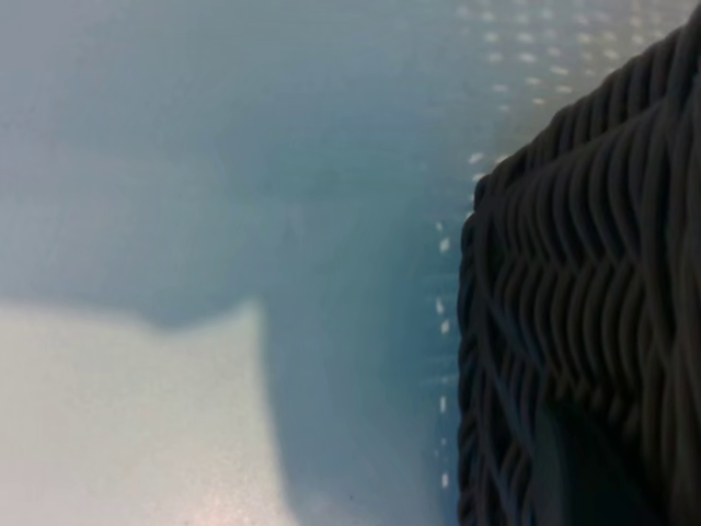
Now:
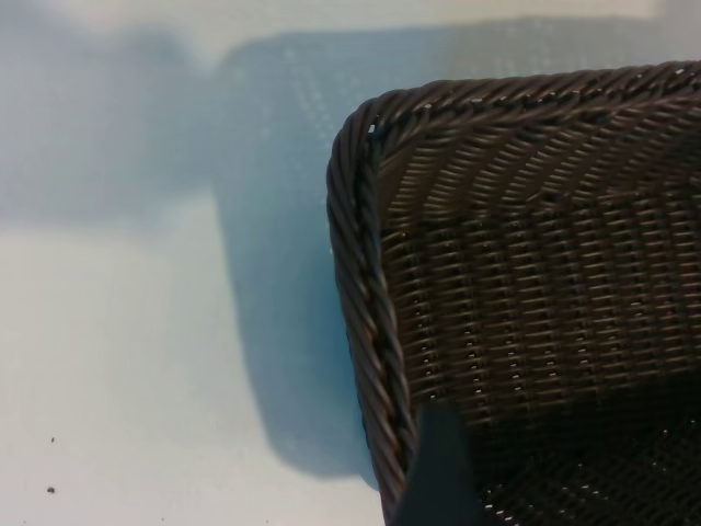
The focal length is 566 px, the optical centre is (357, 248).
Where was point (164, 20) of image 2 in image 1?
out of view
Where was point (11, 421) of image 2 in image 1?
out of view
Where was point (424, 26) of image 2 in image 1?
out of view
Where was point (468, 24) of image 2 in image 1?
out of view
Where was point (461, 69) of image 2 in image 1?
out of view
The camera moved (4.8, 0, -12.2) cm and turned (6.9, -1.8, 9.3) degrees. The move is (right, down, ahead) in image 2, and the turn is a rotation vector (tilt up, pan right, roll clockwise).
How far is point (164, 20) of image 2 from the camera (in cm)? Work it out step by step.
Same point in image 1: out of view, so can't triangulate
Estimated depth ≈ 26.2 cm
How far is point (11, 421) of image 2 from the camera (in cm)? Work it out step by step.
Same point in image 1: out of view, so can't triangulate
Estimated depth ≈ 22.3 cm
